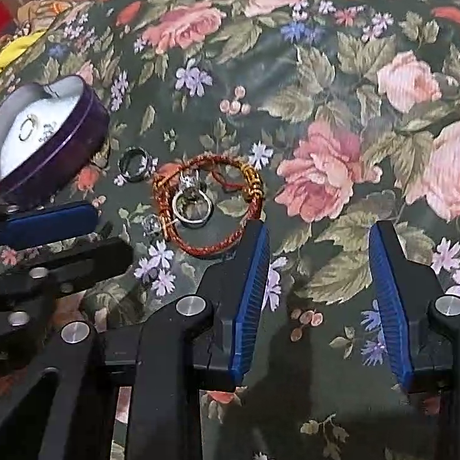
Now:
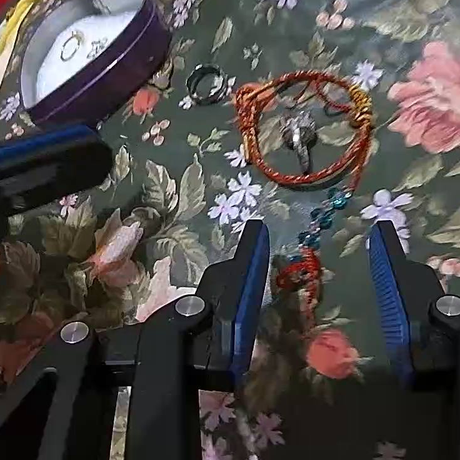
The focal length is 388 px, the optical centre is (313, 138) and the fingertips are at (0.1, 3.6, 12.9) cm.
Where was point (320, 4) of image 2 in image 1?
[224, 91]
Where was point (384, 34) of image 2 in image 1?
[275, 117]
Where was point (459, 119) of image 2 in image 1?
[331, 191]
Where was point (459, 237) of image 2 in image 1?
[317, 293]
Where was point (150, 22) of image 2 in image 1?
[88, 110]
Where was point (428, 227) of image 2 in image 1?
[295, 285]
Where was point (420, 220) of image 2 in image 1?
[290, 279]
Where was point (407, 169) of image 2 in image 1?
[285, 236]
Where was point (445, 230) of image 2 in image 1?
[308, 288]
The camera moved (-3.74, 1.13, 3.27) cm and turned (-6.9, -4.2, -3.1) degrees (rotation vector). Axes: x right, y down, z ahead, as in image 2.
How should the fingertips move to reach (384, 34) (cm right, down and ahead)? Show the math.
Same point in image 1: (275, 117)
Lens distortion: small
Corrected for the turn = (275, 117) rotated by (6.9, 4.2, 3.1) degrees = (306, 69)
Parallax in x = 306 - 384 = -78 px
Pixels from centre = 306 - 313 = -7 px
Depth = (focal length * move right - pixels from centre * move ahead) / parallax = (388 * (-3.74) - (-7) * 3.27) / (-78) = (-1451.12 - (-22.89)) / (-78) = -1428.23 / (-78) = 18.3 cm
Right of the camera ≈ 3.4 cm
Down from the camera ≈ -5.1 cm
From the fingertips = (right, down, depth) - fingertips = (3.4, -5.1, 18.3) - (0.1, 3.6, 12.9) = (3.3, -8.7, 5.4) cm
Is that point where the fingertips would close? no
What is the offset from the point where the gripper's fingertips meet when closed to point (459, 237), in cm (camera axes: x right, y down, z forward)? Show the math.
Same point in image 1: (317, 293)
Lens distortion: too large to triangulate
Estimated depth ≈ 11.5 cm
Right of the camera ≈ 4.7 cm
Down from the camera ≈ 3.2 cm
From the fingertips = (right, down, depth) - fingertips = (4.7, 3.2, 11.5) - (0.1, 3.6, 12.9) = (4.6, -0.4, -1.4) cm
Is that point where the fingertips would close? maybe
